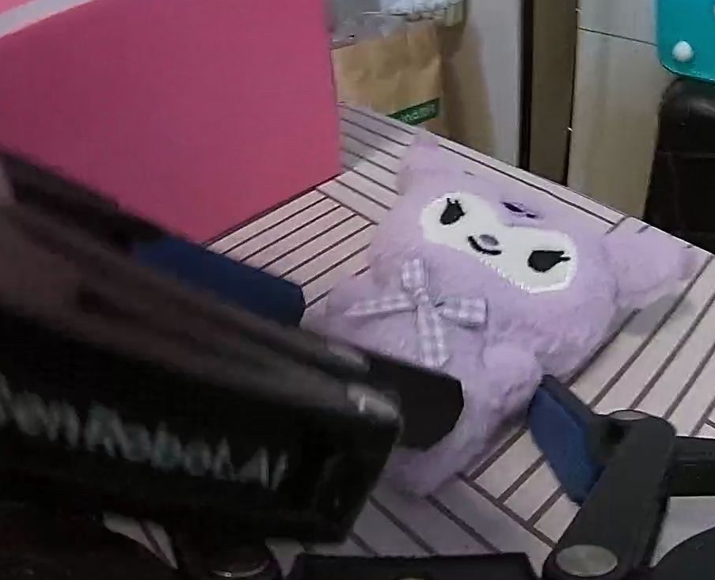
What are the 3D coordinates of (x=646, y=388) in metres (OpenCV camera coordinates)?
(0.086, 0.031, 0.160)

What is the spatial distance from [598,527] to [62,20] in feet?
0.64

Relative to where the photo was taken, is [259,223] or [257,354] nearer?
[257,354]

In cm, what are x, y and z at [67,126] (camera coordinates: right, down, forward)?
(-9.9, -5.3, 17.8)

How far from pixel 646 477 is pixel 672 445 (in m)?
0.01

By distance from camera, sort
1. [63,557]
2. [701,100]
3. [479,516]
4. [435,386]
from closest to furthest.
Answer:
[63,557] < [435,386] < [479,516] < [701,100]

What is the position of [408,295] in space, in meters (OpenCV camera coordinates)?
(0.013, 0.001, 0.152)

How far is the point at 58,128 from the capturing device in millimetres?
176

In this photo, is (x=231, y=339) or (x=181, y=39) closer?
(x=231, y=339)

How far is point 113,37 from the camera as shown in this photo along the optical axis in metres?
0.17

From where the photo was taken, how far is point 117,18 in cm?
17.0

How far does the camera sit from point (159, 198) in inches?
8.51

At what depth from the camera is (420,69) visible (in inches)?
42.55

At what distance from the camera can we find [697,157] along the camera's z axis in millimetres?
633

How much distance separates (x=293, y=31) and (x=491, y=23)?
3.393 ft

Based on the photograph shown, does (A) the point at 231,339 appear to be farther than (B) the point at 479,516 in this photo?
No

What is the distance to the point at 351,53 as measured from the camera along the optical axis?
3.297 ft

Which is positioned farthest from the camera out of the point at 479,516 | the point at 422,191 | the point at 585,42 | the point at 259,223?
the point at 585,42

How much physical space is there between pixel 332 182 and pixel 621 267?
0.14 metres

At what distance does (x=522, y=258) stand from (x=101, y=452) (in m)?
0.13

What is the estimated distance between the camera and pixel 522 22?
716mm

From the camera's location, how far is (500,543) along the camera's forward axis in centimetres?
13.3

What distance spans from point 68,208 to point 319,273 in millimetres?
109
